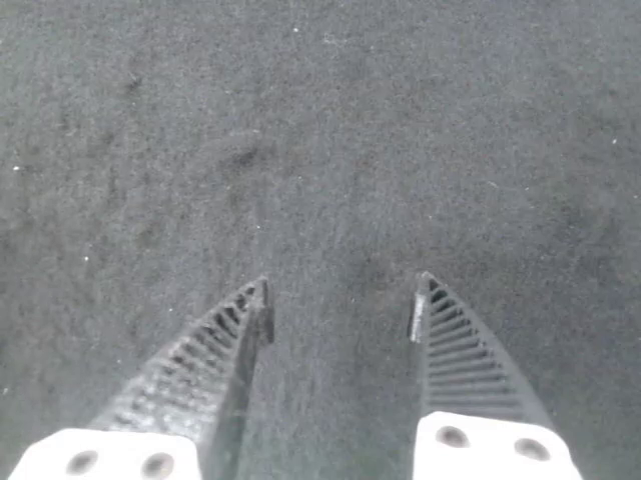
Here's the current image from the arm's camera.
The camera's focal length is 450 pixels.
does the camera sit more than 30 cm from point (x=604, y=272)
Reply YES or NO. NO
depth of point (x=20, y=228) about 17.2 cm
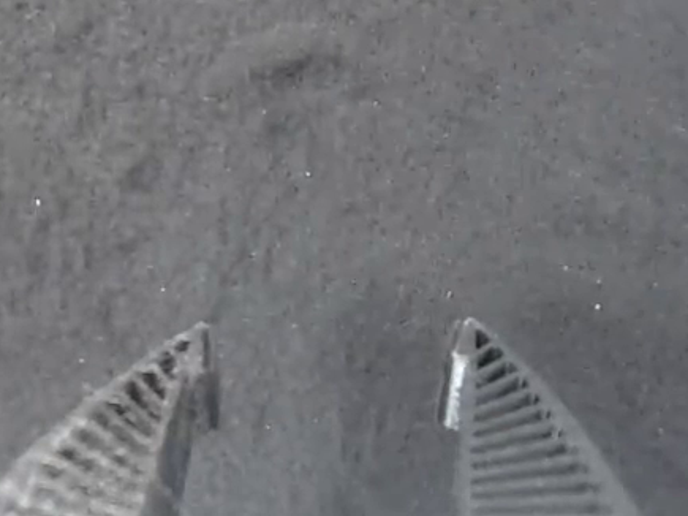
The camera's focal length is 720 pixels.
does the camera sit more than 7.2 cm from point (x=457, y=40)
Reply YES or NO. YES
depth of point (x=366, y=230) about 16.4 cm
